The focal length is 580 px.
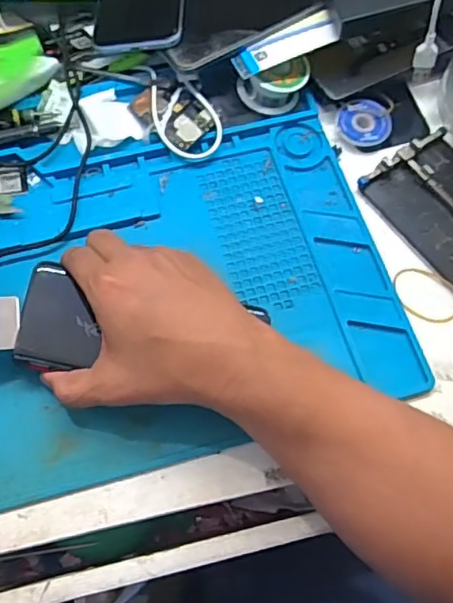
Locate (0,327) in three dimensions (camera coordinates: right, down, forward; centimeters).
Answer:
(-15.3, 1.8, 37.5)

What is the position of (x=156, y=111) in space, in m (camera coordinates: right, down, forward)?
(-0.059, -0.156, 0.475)

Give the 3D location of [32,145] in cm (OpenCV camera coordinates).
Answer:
(-16.0, -12.8, 46.6)

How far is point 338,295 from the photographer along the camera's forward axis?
0.441m

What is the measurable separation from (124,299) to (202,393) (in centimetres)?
7.2

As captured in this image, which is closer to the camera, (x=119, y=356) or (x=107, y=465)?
(x=119, y=356)

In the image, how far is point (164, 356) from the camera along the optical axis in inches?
13.22

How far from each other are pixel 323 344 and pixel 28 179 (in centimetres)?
26.7

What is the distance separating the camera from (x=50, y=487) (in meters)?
0.374

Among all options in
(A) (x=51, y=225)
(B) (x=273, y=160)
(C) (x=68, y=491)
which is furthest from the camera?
(B) (x=273, y=160)

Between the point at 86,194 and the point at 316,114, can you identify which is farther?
the point at 316,114

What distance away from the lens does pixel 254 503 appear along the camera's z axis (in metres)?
0.468

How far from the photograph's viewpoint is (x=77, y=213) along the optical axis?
44.1 centimetres

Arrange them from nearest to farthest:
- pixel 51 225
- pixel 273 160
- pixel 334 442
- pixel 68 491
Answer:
pixel 334 442 < pixel 68 491 < pixel 51 225 < pixel 273 160

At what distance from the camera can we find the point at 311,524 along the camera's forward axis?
0.402 metres

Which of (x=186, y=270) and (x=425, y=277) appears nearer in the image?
(x=186, y=270)

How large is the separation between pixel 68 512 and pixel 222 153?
30.2cm

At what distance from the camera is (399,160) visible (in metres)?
0.486

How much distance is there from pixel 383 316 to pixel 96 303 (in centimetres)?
21.7

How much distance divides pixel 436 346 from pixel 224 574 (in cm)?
28.6

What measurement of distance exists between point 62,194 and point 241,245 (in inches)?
5.77

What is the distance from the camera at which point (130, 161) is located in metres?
0.472

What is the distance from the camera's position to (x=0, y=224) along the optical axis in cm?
43.1
